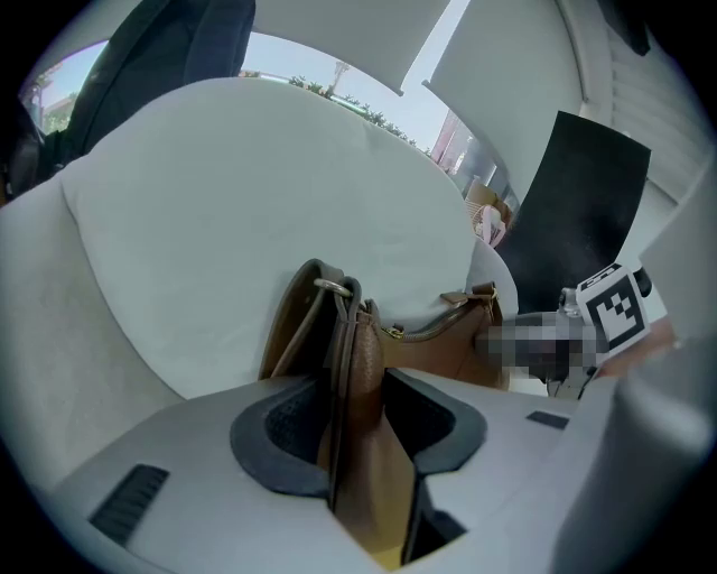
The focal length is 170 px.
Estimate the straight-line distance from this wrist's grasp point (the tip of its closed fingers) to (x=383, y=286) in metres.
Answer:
0.073

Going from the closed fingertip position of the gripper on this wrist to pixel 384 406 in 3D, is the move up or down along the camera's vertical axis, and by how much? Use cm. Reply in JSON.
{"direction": "down", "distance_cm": 2.4}

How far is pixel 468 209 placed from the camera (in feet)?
2.020

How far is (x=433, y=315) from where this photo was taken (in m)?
0.196

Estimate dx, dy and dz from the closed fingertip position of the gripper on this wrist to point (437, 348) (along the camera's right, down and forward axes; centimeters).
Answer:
(7.0, 1.0, 4.6)

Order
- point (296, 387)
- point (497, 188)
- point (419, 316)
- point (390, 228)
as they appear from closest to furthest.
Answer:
point (296, 387) < point (390, 228) < point (419, 316) < point (497, 188)

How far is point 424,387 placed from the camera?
74 mm

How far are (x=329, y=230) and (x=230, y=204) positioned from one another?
0.066 metres

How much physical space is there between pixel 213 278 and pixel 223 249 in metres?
0.018

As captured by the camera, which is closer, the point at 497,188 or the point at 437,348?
the point at 437,348

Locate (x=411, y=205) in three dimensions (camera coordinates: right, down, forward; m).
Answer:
(0.055, -0.085, 0.166)

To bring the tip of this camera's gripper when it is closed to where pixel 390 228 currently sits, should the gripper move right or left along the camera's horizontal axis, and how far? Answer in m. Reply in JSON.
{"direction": "right", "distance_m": 0.021}

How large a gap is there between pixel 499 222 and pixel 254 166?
780 millimetres

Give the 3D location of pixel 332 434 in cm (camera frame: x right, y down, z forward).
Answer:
(-1.7, 9.0, 8.1)

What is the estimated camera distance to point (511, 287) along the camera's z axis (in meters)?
0.309

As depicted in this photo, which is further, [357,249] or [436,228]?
[436,228]

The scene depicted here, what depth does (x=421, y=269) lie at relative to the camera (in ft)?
0.608

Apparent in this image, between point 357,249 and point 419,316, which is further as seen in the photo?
point 419,316

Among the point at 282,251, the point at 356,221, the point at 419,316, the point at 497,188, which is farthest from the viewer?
the point at 497,188

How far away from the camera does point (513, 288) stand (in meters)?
0.313

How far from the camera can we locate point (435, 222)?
189mm

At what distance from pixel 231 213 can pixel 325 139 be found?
0.089 m

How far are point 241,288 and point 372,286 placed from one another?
103 millimetres

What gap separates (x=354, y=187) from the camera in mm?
125

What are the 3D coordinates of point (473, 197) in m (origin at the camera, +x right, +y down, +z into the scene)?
(0.474, -0.367, 0.584)

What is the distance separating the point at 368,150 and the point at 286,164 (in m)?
0.081

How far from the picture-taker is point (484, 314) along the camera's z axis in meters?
0.183
